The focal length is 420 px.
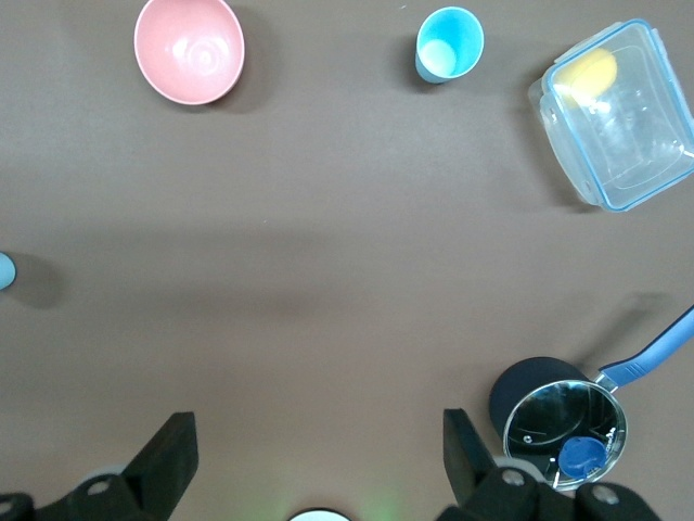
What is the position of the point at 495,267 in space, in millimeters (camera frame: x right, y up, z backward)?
(214, -8, -617)

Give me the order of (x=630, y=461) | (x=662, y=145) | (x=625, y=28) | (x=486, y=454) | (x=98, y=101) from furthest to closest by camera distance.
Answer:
(x=630, y=461), (x=98, y=101), (x=662, y=145), (x=625, y=28), (x=486, y=454)

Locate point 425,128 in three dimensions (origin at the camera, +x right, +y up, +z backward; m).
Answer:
(0.104, 0.184, -0.576)

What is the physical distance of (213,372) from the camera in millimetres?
660

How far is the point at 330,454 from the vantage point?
0.69 metres

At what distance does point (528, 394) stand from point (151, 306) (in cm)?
56.8

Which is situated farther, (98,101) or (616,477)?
(616,477)

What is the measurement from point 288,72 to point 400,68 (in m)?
0.15

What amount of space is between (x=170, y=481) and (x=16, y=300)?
2.245 ft

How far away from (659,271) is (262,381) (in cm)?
62.2

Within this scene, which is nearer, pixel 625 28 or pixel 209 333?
pixel 625 28

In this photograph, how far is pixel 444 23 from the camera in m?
0.52

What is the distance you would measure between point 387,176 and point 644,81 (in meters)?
0.34

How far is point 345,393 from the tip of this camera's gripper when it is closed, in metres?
0.52

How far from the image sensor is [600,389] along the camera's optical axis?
1.888 ft

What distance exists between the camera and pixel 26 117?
579mm

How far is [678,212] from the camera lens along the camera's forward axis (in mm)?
595

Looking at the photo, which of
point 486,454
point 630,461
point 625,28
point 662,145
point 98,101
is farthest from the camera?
point 630,461

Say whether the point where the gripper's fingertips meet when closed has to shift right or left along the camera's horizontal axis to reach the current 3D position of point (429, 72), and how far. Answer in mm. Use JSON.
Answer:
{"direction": "right", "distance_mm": 110}

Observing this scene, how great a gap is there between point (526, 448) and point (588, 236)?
1.074ft

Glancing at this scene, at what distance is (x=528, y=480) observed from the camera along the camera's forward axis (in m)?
0.10

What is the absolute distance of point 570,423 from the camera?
62.0 cm

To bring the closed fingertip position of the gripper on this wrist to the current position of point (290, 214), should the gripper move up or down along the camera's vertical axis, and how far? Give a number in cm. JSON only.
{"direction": "up", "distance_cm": 12.8}

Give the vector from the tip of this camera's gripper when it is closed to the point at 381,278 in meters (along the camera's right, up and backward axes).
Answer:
(0.057, 0.036, -0.458)

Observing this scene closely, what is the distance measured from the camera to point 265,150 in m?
0.58

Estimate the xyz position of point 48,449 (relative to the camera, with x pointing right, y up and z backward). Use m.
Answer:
(-0.504, -0.314, -0.695)

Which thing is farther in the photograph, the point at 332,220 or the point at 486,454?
the point at 332,220
